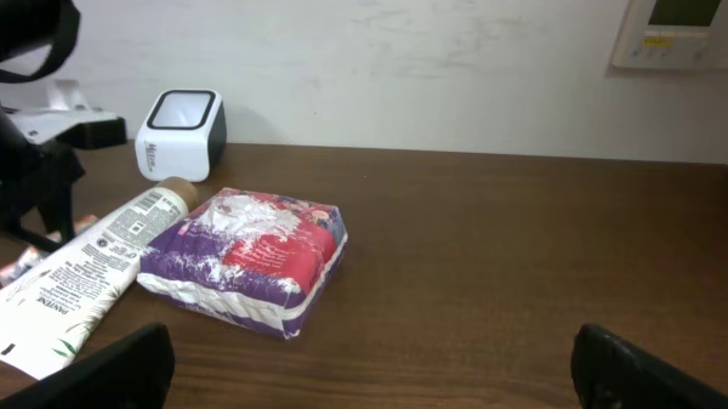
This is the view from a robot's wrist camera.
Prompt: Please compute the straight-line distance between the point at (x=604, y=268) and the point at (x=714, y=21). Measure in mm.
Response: About 403 millimeters, straight-line.

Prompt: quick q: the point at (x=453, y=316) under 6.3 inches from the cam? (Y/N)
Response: N

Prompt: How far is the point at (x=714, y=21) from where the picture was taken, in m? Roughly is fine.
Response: It's roughly 0.51 meters from the lens.

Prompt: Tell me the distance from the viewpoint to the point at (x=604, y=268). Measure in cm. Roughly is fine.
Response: 38 centimeters from the camera.

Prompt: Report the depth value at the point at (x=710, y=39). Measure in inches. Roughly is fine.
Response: About 21 inches.

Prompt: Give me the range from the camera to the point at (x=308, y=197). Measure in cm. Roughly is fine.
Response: It's roughly 49 centimeters from the lens.

